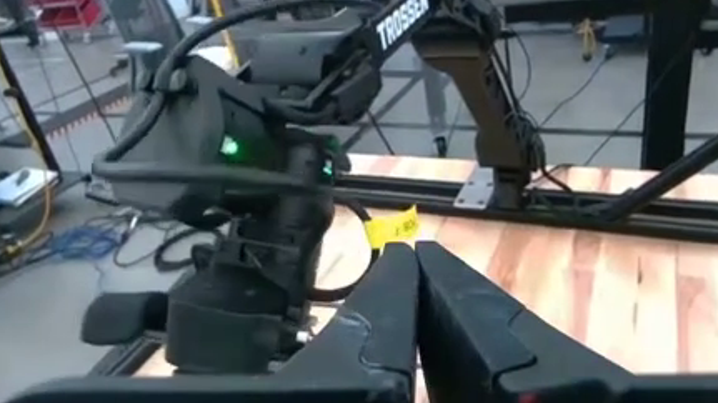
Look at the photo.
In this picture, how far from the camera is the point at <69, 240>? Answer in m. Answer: 2.682
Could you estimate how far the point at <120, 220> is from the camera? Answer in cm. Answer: 276.6
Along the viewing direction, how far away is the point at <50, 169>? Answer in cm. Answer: 296.6
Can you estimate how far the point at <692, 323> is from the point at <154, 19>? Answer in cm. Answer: 356.2
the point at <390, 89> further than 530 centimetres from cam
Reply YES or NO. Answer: NO.
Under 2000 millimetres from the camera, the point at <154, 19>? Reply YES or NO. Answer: NO.
